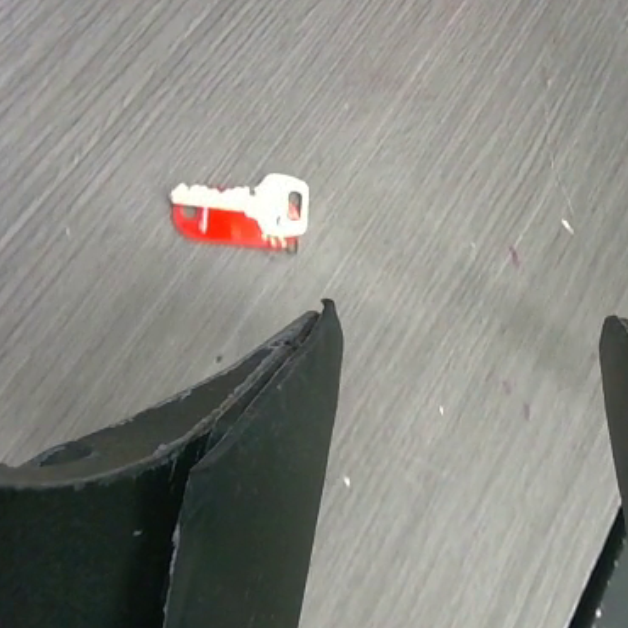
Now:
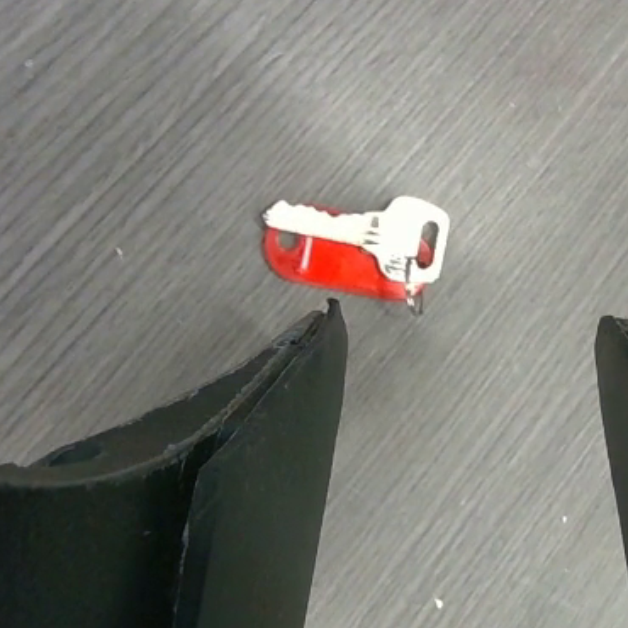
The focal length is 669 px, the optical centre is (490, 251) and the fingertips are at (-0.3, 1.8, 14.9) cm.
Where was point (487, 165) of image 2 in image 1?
[334, 148]
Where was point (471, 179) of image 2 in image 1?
[322, 159]
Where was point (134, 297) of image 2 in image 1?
[81, 261]
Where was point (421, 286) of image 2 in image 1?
[294, 238]
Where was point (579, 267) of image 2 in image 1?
[419, 215]
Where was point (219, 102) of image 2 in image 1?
[129, 124]
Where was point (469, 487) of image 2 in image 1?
[357, 388]
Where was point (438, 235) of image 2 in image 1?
[302, 200]
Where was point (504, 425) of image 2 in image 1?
[378, 337]
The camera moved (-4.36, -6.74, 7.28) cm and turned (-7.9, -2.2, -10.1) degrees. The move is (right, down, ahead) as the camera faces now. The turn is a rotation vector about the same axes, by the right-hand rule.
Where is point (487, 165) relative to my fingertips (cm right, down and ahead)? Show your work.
Match in image 1: (334, 148)
Lens distortion: small
Without the rotation = (334, 148) rotated by (7.9, 2.2, 10.1) degrees = (385, 28)
Parallax in y = 28 − 165 = -137 px
Pixels from centre = 28 − 251 = -223 px
Depth = (focal length × move down − pixels from centre × move ahead) ÷ parallax = (669 × (-6.74) − (-223) × 7.28) ÷ (-137) = (-4509.06 − (-1623.44)) ÷ (-137) = -2885.62 ÷ (-137) = 21.1 cm
Right of the camera = (x − centre x) × depth ÷ focal length = (487 − 490) × 21.1 ÷ 669 = -0.1 cm
Down from the camera = (y − centre y) × depth ÷ focal length = (165 − 251) × 21.1 ÷ 669 = -2.7 cm
From the fingertips = (right, down, depth) − fingertips = (-0.1, -2.7, 21.1) − (-0.3, 1.8, 14.9) = (0.2, -4.5, 6.2) cm
Would closing now pinch that exact spot? no
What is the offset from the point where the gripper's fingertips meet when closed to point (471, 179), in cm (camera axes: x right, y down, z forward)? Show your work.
Match in image 1: (322, 159)
Lens distortion: small
Without the rotation = (322, 159) rotated by (7.9, 2.2, 10.1) degrees = (371, 37)
Parallax in y = 37 − 179 = -142 px
Pixels from centre = 37 − 251 = -214 px
Depth = (focal length × move down − pixels from centre × move ahead) ÷ parallax = (669 × (-6.74) − (-214) × 7.28) ÷ (-142) = (-4509.06 − (-1557.92)) ÷ (-142) = -2951.14 ÷ (-142) = 20.8 cm
Right of the camera = (x − centre x) × depth ÷ focal length = (471 − 490) × 20.8 ÷ 669 = -0.6 cm
Down from the camera = (y − centre y) × depth ÷ focal length = (179 − 251) × 20.8 ÷ 669 = -2.2 cm
From the fingertips = (right, down, depth) − fingertips = (-0.6, -2.2, 20.8) − (-0.3, 1.8, 14.9) = (-0.3, -4.0, 5.9) cm
Would closing now pinch that exact spot? no
